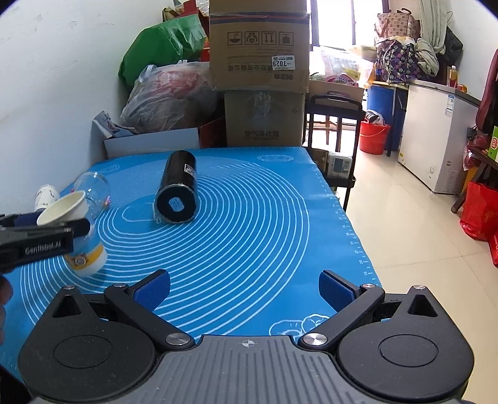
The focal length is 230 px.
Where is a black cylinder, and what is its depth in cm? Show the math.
Location: (177, 195)
Opposite edges: (159, 187), (195, 185)
Span in pixels = sqrt((195 - 159)**2 + (187 - 185)**2) = 36 px
Real span ~ 5.4 cm
Distance from the camera = focal length * real span / span in pixels = 230 * 5.4 / 36 = 34.5 cm
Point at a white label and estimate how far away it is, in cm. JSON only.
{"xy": [279, 62], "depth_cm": 49.2}
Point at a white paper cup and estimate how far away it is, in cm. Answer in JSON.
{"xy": [89, 257], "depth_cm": 21.1}
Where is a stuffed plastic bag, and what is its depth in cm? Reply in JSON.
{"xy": [175, 96], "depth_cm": 64.2}
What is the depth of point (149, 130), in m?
0.664
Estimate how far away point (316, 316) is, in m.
0.214
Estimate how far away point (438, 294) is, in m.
0.694
